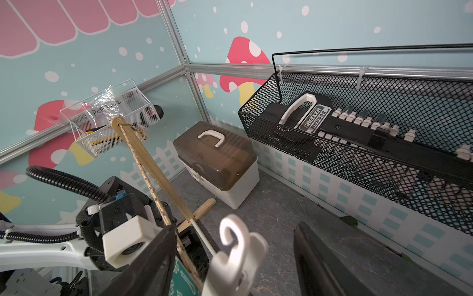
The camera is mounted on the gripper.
fingertip-to-white clip at [363, 69] lateral offset - right by 22.7 cm
Vertical direction from the gripper axis to the white clip at [363, 69] in wrist view - up
the white clip at [363, 69] distance to camera - 29.4 cm
